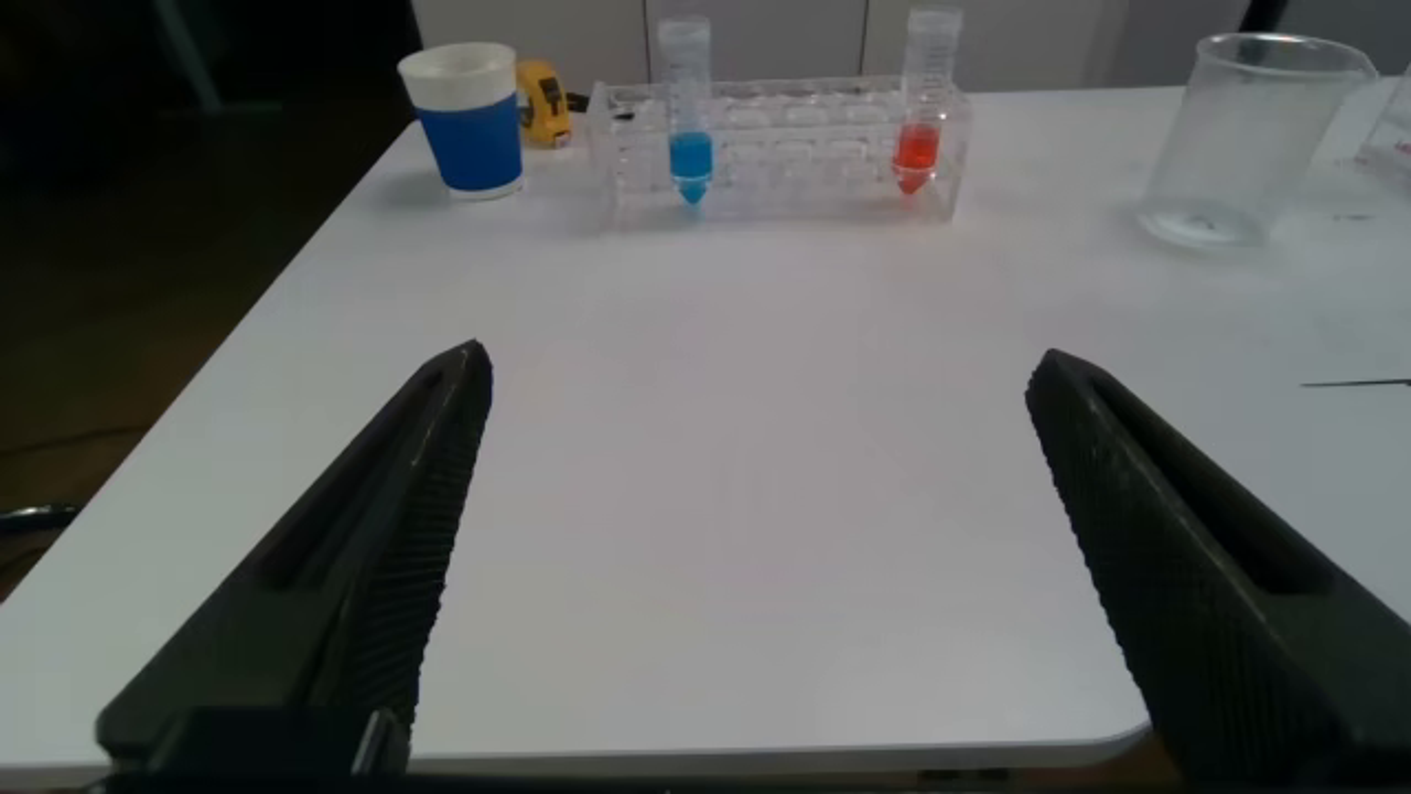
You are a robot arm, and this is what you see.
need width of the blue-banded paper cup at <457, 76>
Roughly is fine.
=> 6cm
